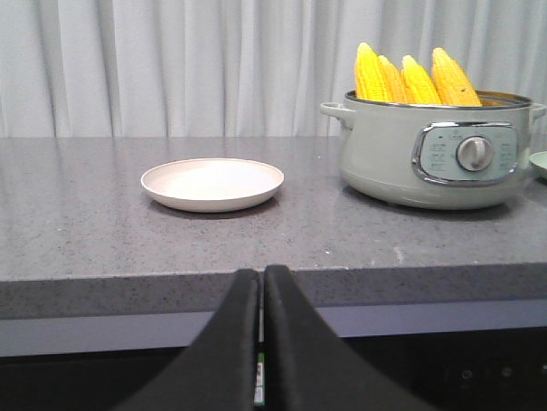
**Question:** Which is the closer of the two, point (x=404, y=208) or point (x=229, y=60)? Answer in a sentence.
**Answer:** Checking point (x=404, y=208) against point (x=229, y=60), the one with less depth is point (x=404, y=208).

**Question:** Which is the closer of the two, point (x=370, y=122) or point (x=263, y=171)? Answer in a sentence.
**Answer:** Checking point (x=370, y=122) against point (x=263, y=171), the one with less depth is point (x=370, y=122).

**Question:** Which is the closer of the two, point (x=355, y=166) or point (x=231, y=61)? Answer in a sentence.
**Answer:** Checking point (x=355, y=166) against point (x=231, y=61), the one with less depth is point (x=355, y=166).

